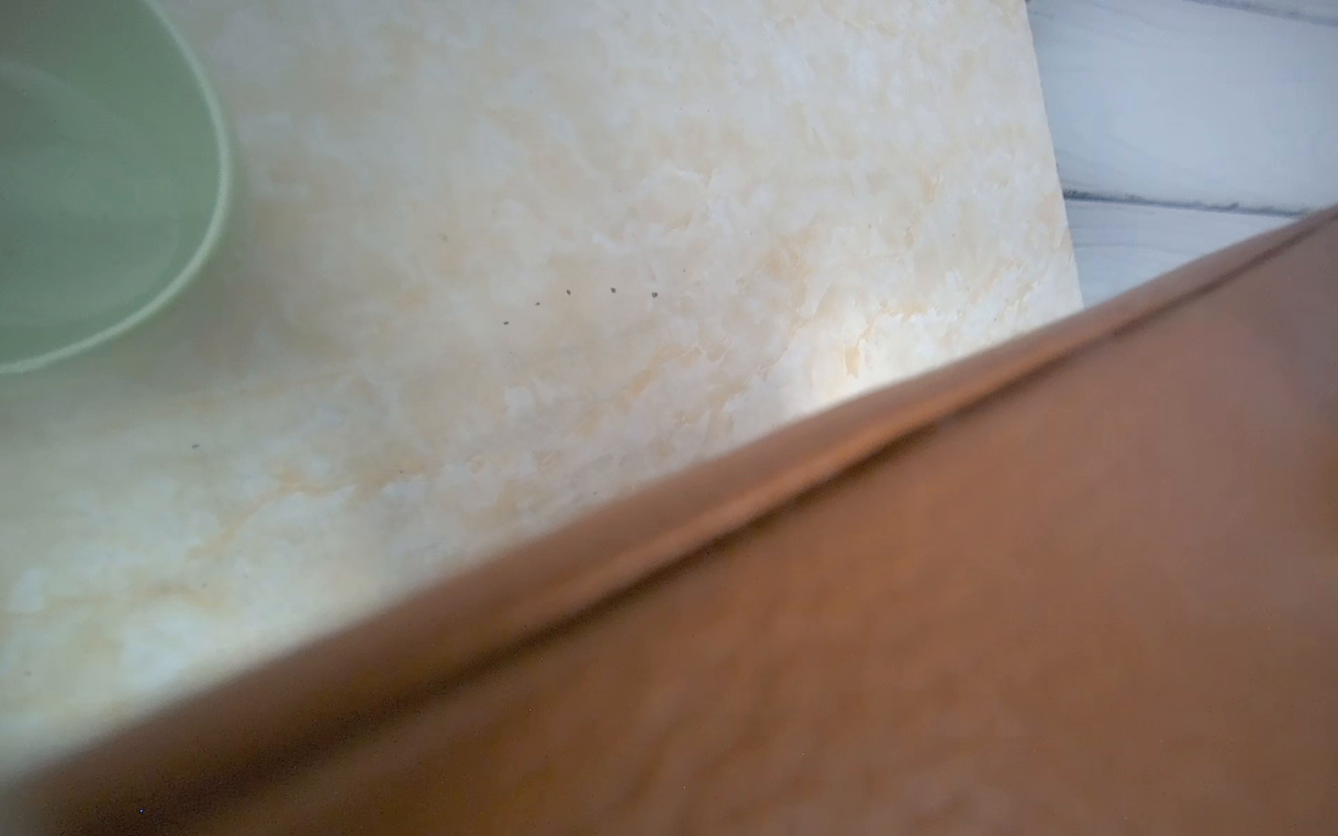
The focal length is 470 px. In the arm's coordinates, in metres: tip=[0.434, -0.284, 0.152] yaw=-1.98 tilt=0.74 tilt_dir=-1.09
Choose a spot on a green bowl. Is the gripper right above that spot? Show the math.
Green bowl: at (136, 143)
Where the gripper would land: (537, 584)
Error right in the image ≈ -0.121 m
Error up in the image ≈ 0.133 m
Image right, in the arm's axes = (cos(yaw), sin(yaw)) = (cos(-1.98), sin(-1.98)) = (-0.398, -0.917)
Image up, in the arm's axes = (-sin(yaw), cos(yaw)) = (0.917, -0.398)
Move = error right × image right + error up × image up = -0.121 × (-0.398, -0.917) + 0.133 × (0.917, -0.398) = (0.170, 0.058) m
Goal = tip + move = (0.434, -0.284) + (0.170, 0.058) = (0.604, -0.226) m
Length of the move = √(0.170² + 0.058²) = 0.180 m
Lined up (within 0.02 m)? 0.180 ≥ 0.02, so no
